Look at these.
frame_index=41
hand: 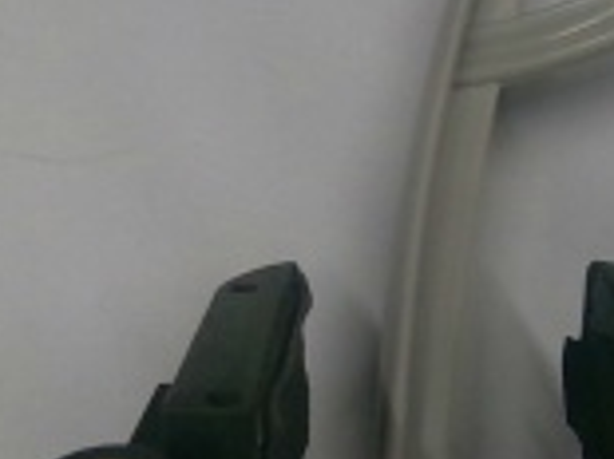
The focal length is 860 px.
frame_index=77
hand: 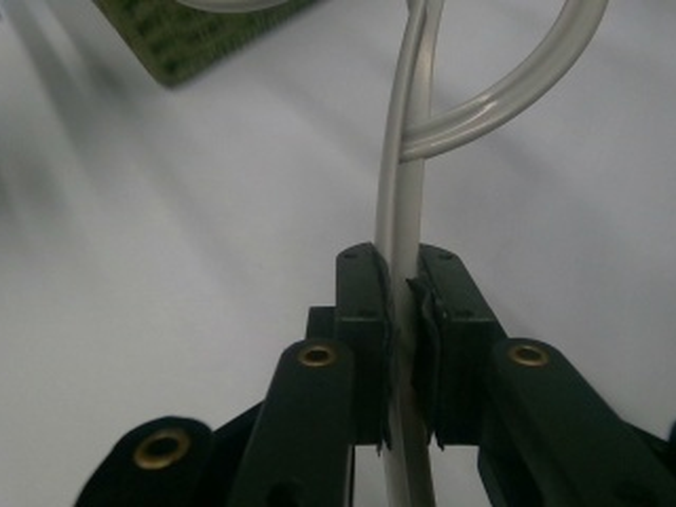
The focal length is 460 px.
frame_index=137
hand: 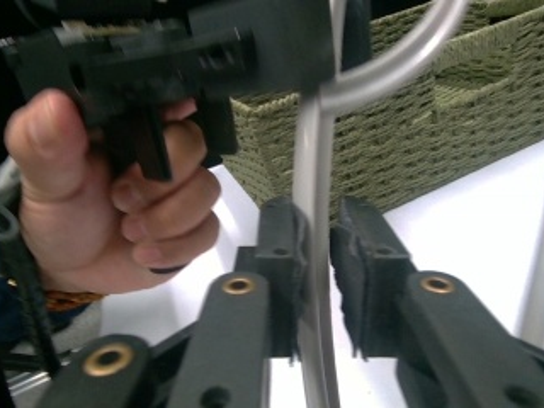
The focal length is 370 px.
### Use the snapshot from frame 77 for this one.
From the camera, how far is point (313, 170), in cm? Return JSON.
{"answer_cm": 19.2}

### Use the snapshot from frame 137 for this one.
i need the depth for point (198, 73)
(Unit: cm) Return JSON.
{"answer_cm": 10.6}

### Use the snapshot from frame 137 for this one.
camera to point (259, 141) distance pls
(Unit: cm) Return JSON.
{"answer_cm": 26.5}

